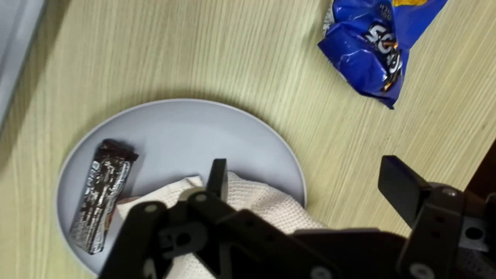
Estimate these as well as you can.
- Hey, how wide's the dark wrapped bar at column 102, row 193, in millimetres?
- Approx. 32 millimetres.
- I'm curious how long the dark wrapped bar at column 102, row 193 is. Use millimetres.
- Approx. 117 millimetres.
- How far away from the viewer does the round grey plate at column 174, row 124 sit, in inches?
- Approx. 11 inches.
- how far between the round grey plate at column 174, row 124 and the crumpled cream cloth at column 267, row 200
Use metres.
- Approx. 0.13 metres.
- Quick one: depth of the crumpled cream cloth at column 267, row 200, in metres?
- Approx. 0.31 metres.
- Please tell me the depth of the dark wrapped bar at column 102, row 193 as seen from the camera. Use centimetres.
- Approx. 27 centimetres.
